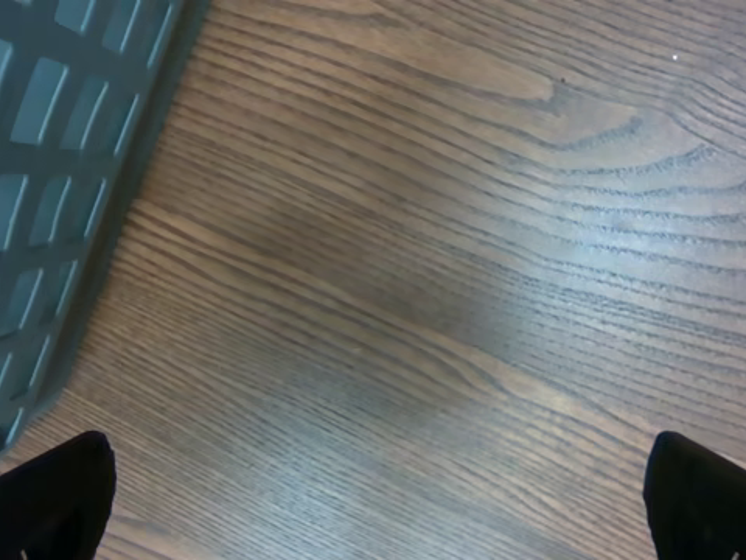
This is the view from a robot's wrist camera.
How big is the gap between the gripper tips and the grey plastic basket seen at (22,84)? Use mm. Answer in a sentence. Distance is 142 mm.
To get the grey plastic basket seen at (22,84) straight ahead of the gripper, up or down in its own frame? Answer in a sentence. It's up in the gripper's frame.
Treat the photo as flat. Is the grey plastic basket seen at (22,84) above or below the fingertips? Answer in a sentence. The grey plastic basket seen at (22,84) appears above the fingertips in the photo.
